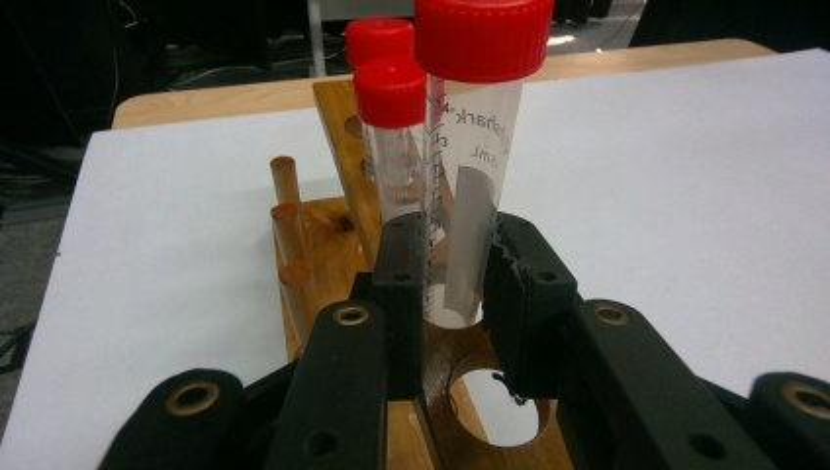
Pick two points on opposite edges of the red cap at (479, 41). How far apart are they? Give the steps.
Actual span ≈ 1.8 cm
Opposite edges: (417, 41), (547, 41)
Span in pixels = 547 - 417 = 130 px
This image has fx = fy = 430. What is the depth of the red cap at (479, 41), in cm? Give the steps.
Depth = focal length * actual span / span in pixels = 430 * 1.8 / 130 = 6.0 cm
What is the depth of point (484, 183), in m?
0.072
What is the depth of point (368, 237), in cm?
11.7
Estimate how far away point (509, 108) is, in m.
0.064
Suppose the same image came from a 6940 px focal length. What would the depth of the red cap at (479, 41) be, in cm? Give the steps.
Depth = focal length * actual span / span in pixels = 6940 * 1.8 / 130 = 96.1 cm
